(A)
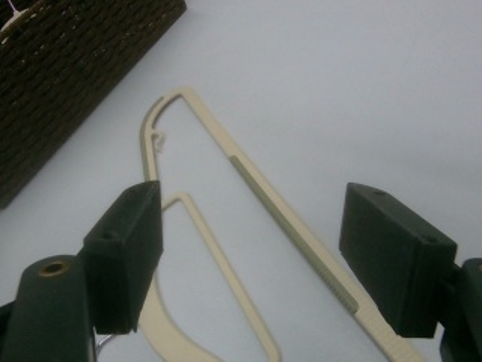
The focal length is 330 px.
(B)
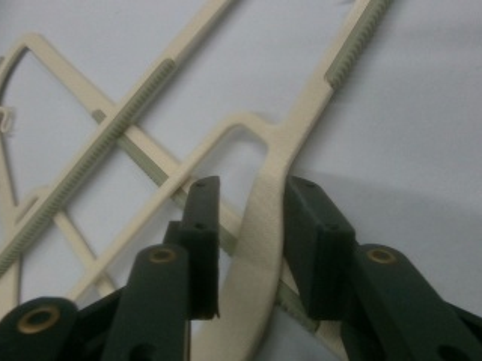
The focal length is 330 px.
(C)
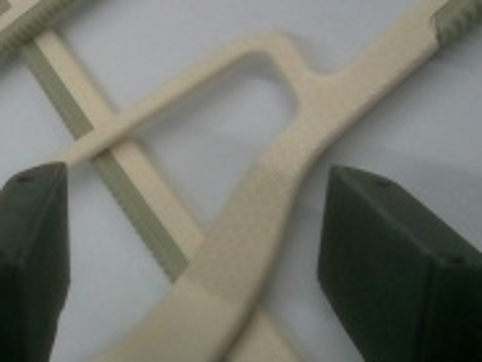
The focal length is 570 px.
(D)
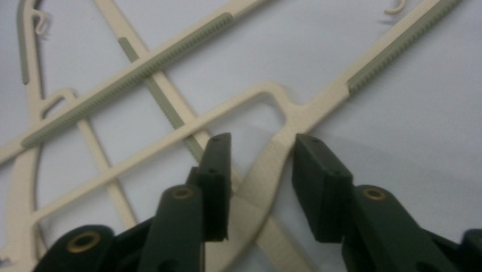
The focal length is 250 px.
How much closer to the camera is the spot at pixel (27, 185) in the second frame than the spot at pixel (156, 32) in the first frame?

266 millimetres

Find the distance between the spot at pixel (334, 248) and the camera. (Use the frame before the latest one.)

roughly 90 millimetres

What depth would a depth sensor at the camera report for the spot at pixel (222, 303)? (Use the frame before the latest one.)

roughly 119 millimetres

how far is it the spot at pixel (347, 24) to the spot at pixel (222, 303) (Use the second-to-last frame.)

roughly 68 millimetres

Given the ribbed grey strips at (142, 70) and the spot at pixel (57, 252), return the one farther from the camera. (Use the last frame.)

the ribbed grey strips at (142, 70)

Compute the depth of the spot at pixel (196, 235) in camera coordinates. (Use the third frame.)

roughly 128 millimetres

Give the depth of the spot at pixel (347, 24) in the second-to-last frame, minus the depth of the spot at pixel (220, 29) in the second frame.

-25 millimetres

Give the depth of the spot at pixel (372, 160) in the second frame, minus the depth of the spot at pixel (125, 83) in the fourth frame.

-47 millimetres

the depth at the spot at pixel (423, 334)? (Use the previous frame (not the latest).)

roughly 70 millimetres

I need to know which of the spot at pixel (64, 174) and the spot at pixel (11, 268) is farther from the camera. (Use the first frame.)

the spot at pixel (64, 174)

